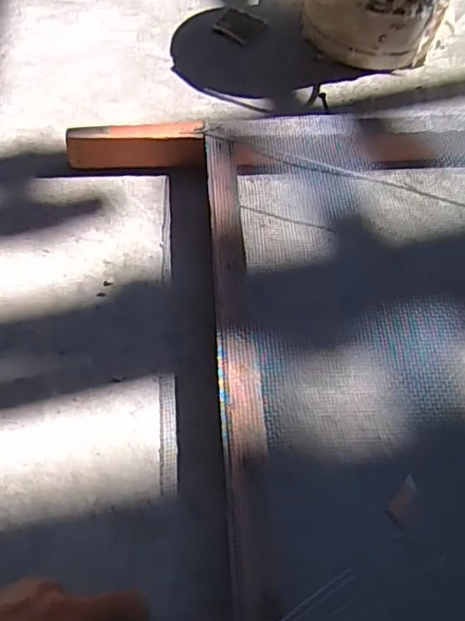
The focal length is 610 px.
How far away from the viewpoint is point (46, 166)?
24.23 inches

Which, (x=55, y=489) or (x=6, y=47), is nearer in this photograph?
(x=55, y=489)

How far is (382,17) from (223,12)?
0.709ft

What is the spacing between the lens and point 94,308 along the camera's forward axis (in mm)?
545

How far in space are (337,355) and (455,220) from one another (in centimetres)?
19.5

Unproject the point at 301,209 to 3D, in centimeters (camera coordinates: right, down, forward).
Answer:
(6.8, -10.1, 60.5)

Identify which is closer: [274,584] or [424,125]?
[274,584]

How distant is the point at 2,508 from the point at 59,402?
0.287 feet

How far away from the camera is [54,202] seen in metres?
0.60

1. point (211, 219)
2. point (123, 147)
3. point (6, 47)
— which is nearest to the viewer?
point (211, 219)

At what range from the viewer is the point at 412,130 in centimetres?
60.8

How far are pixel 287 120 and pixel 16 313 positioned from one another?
0.32m

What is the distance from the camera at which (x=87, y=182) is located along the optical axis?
2.005 feet

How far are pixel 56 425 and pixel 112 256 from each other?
166 mm

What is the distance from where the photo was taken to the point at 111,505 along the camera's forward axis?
0.47 metres

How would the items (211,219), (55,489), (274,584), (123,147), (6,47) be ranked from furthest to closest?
(6,47), (123,147), (211,219), (55,489), (274,584)

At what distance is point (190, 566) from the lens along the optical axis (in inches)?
17.50

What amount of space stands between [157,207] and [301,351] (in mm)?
207

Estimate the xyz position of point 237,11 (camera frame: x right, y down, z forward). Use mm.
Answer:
(7, -391, 764)

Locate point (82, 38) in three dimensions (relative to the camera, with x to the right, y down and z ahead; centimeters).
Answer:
(-18.7, -33.9, 72.5)

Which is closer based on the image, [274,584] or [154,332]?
[274,584]

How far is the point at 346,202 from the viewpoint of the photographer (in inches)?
23.32

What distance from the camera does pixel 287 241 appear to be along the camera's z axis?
59.4 centimetres
